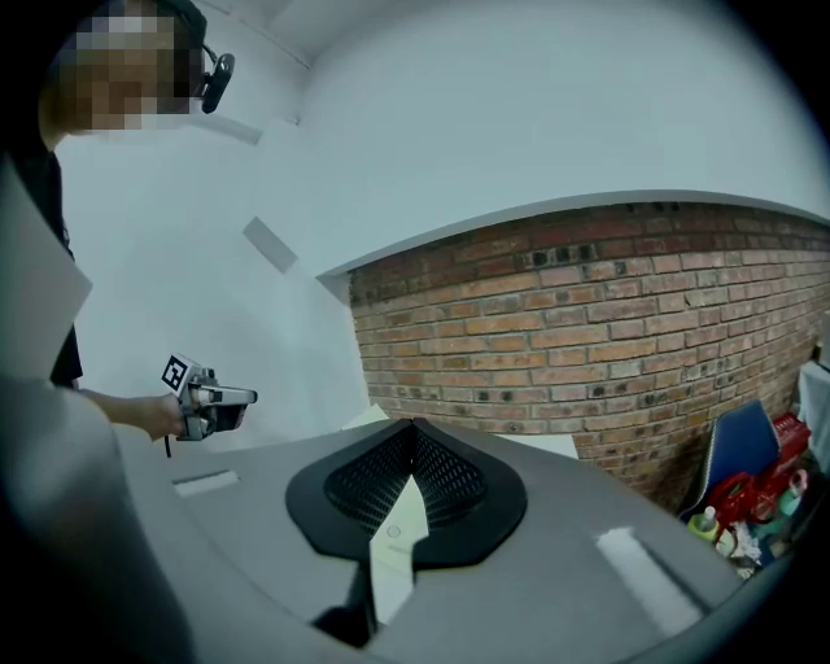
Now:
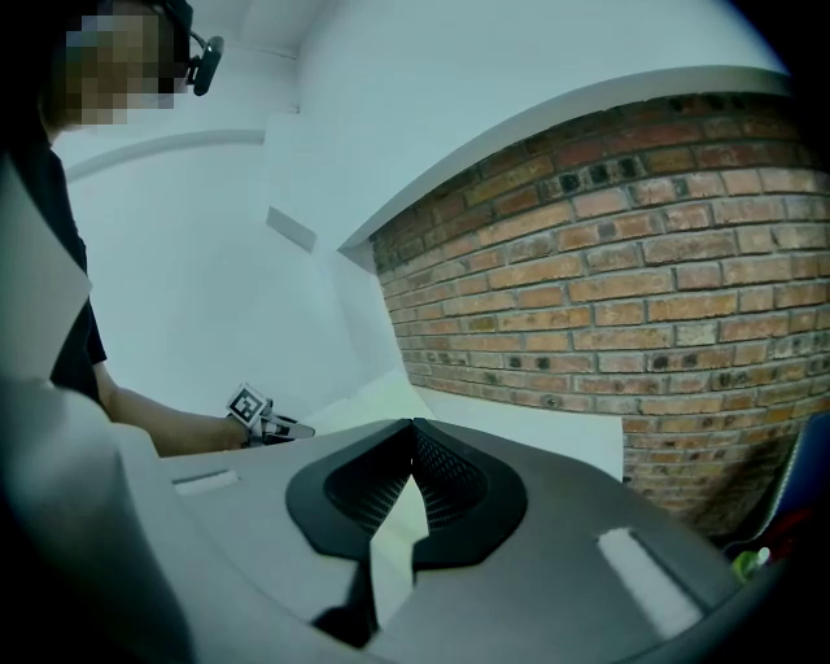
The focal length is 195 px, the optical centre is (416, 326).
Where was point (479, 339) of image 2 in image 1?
[451, 376]
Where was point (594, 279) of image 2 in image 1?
[550, 332]
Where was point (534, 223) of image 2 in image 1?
[508, 286]
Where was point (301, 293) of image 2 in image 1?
[269, 316]
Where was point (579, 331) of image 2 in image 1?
[536, 370]
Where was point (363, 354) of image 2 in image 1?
[332, 387]
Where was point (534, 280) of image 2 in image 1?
[504, 330]
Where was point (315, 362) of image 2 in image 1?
[279, 393]
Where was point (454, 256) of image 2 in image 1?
[436, 302]
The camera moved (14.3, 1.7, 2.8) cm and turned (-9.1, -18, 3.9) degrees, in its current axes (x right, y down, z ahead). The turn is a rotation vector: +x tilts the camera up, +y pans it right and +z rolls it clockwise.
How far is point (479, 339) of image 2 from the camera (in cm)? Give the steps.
Match in image 1: (451, 376)
Lens distortion: small
Without the rotation = (451, 376) rotated by (9.1, 18, -3.9) degrees = (521, 343)
Disparity in x = 521 - 479 = 42 px
Pixels from centre = 521 - 416 = 105 px
Depth = (focal length × move right - pixels from centre × move ahead) / disparity = (195 × 14.3 - 105 × 2.8) / 42 = (2788.5 - 294) / 42 = 2494.5 / 42 = 59.4 cm
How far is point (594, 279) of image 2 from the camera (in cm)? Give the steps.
Match in image 1: (550, 332)
Lens distortion: too large to triangulate
Estimated depth ≈ 32.9 cm
